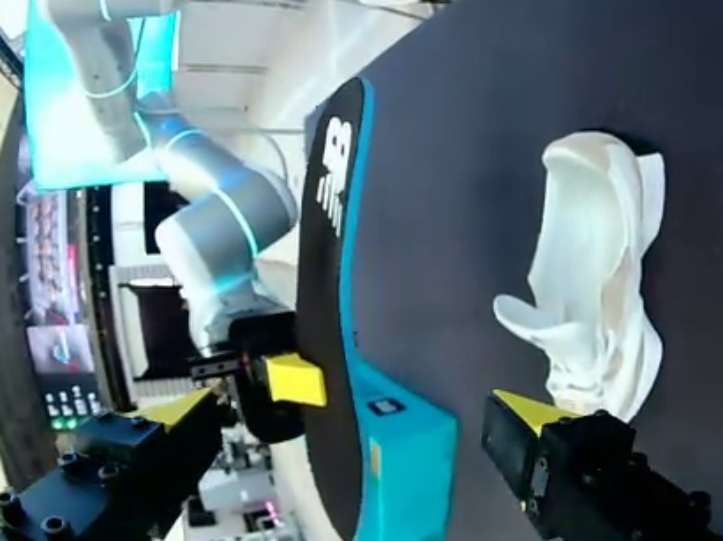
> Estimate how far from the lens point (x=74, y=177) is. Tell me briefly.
Approximately 1.168 metres.
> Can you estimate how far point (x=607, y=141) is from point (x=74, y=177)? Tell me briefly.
It's about 1.683 metres.
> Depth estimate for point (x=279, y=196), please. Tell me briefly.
Its depth is about 0.445 metres.
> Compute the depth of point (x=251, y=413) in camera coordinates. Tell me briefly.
0.279 metres from the camera.
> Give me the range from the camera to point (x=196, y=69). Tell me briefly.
Its depth is about 4.034 metres.
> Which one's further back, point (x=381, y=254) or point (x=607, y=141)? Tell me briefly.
The farther one is point (x=381, y=254).
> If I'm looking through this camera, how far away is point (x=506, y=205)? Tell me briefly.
Point (x=506, y=205) sits about 0.429 metres away.
